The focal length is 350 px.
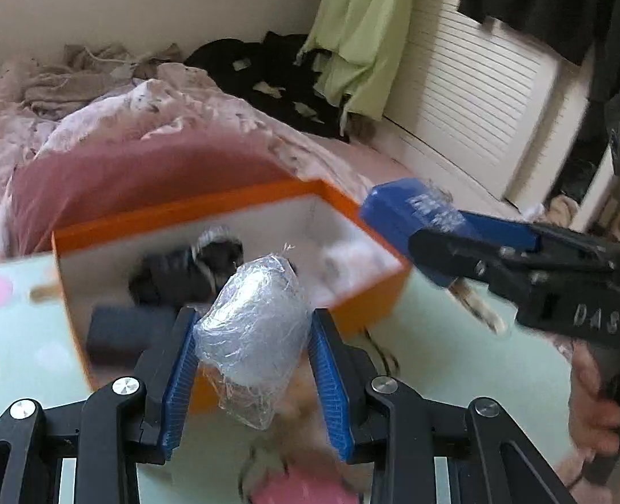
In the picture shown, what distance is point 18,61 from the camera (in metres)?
0.730

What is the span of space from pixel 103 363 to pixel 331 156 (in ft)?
2.535

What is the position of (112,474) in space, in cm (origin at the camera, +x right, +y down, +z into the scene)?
(-3.3, 4.1, 4.6)

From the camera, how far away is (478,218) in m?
0.204

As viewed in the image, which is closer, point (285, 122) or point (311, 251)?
point (311, 251)

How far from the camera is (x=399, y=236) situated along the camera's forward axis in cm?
16.9

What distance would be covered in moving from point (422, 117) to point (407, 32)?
0.304 m

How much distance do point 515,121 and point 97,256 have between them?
3.286 feet

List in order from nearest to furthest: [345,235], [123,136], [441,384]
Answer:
[441,384] → [345,235] → [123,136]

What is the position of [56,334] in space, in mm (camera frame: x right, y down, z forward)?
(-179, 63, 200)

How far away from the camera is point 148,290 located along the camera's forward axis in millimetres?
222

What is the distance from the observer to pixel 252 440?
0.190 meters

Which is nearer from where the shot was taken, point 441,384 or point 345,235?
point 441,384

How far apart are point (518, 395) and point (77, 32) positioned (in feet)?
4.841

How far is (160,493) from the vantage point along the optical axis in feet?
0.483

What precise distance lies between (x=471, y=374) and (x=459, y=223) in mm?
158

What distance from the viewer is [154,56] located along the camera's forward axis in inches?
40.29

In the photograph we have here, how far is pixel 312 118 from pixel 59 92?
888mm

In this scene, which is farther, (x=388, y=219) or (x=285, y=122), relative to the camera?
(x=285, y=122)

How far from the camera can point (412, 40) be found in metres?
0.995

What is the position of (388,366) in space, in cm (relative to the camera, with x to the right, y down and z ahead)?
(6.3, 8.8, 26.0)

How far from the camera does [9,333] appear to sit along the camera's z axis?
184 mm

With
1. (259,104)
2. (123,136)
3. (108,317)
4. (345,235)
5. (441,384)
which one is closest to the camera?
(108,317)
